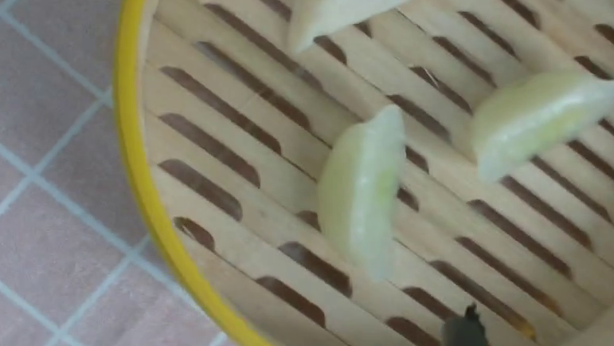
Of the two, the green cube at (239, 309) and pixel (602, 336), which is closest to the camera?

The camera can't see the green cube from here.

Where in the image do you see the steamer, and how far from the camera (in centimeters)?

(142, 159), 22.3cm

